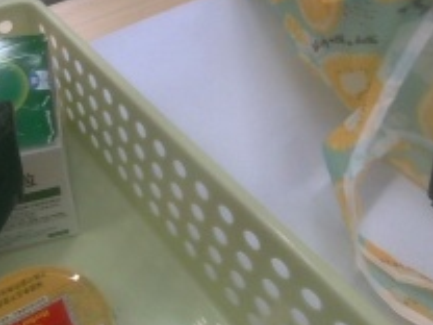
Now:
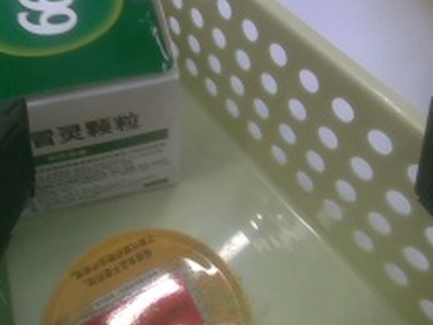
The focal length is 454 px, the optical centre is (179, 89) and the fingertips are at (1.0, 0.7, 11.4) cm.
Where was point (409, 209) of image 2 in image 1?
[226, 240]
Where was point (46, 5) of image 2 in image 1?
out of view
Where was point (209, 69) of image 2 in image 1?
[105, 143]
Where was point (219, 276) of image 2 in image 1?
[94, 300]
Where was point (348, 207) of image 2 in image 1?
[197, 245]
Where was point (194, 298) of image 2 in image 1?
[71, 318]
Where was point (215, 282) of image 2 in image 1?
[90, 305]
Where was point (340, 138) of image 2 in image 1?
[182, 190]
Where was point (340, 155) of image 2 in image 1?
[185, 203]
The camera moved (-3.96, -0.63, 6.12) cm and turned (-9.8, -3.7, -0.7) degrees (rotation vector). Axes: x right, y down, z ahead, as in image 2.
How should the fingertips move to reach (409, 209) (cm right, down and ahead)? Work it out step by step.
Same point in image 1: (226, 240)
Lens distortion: small
With the camera's turn undone = (226, 240) rotated by (9.8, 3.7, 0.7) degrees = (252, 159)
Shift in x = 252 - 409 = -157 px
Pixels from centre = 252 - 179 = 73 px
Depth = (focal length * move right - pixels from centre * move ahead) / shift = (454 * (-3.96) - 73 * 6.12) / (-157) = (-1797.84 - 446.76) / (-157) = -2244.6 / (-157) = 14.3 cm
Right of the camera = (x - centre x) * depth / focal length = (409 - 179) * 14.3 / 454 = 7.2 cm
Down from the camera = (y - centre y) * depth / focal length = (209 - 89) * 14.3 / 454 = 3.8 cm
Offset = (right, down, depth) - fingertips = (7.2, 3.8, 14.3) - (1.0, 0.7, 11.4) = (6.2, 3.1, 2.9) cm
If I closed now, would that point be between the fingertips? no
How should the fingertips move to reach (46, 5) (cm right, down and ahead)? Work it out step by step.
Same point in image 1: out of view, so can't triangulate
Depth ~ 16.0 cm
Right of the camera = (x - centre x) * depth / focal length = (46 - 179) * 16.0 / 454 = -4.7 cm
Down from the camera = (y - centre y) * depth / focal length = (5 - 89) * 16.0 / 454 = -3.0 cm
Offset = (right, down, depth) - fingertips = (-4.7, -3.0, 16.0) - (1.0, 0.7, 11.4) = (-5.7, -3.7, 4.6) cm
If I closed now, would that point be between the fingertips? no
